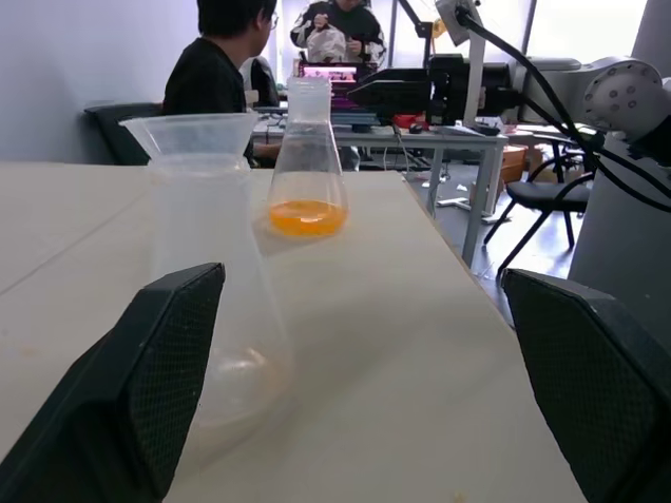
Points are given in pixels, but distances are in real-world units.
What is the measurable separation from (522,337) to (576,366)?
0.021 metres

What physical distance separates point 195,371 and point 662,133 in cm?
38.2

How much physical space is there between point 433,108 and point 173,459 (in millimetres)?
347

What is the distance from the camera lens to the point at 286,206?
425mm

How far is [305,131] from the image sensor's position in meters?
0.379

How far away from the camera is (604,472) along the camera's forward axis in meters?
0.066

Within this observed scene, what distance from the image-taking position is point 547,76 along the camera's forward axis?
1.062 feet

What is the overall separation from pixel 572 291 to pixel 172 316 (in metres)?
0.073

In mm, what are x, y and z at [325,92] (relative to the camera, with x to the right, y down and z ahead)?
(-9, -137, 356)

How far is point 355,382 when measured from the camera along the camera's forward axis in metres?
0.243

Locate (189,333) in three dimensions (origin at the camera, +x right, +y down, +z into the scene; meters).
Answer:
(-0.028, 0.016, 0.078)

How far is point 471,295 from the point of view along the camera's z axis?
13.92 inches

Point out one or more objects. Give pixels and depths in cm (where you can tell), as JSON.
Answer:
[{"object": "seated person", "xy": [225, 57], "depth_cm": 94.9}, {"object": "funnel", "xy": [192, 134]}]

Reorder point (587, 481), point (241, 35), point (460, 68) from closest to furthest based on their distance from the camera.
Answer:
1. point (587, 481)
2. point (460, 68)
3. point (241, 35)

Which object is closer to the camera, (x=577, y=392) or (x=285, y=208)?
(x=577, y=392)

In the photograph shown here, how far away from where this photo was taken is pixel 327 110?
36.9 cm

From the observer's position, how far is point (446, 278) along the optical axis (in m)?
0.380

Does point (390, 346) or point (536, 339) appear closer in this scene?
point (536, 339)
